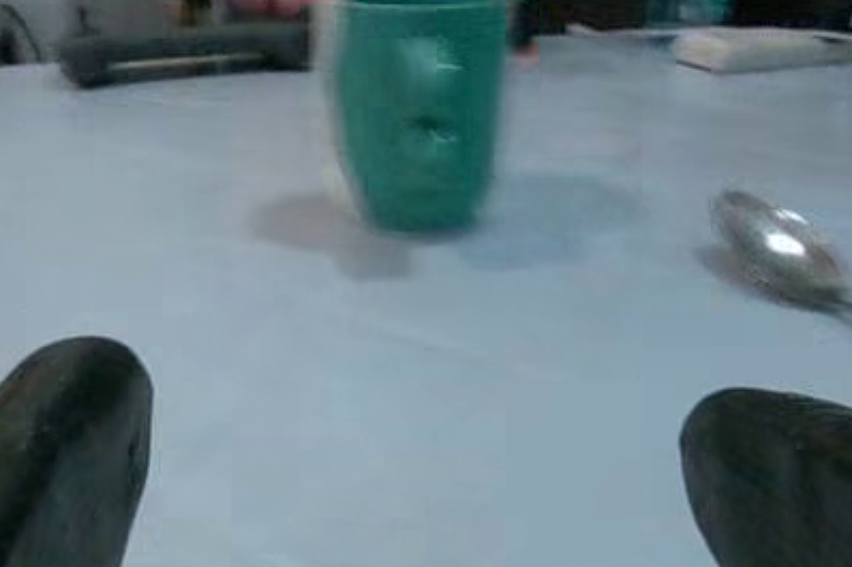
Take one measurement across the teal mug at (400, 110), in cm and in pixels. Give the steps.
Real span ≈ 6.7 cm
Edge pixels: (332, 110), (499, 110)
Span in pixels = 499 − 332 = 167 px
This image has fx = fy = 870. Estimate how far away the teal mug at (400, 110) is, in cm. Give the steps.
Depth = focal length × real span ÷ span in pixels = 870 × 6.7 ÷ 167 = 34.9 cm
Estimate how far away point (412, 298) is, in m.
0.326
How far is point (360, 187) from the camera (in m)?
0.363
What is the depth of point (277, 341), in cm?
29.4
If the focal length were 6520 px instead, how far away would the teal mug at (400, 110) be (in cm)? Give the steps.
Depth = focal length × real span ÷ span in pixels = 6520 × 6.7 ÷ 167 = 261.6 cm
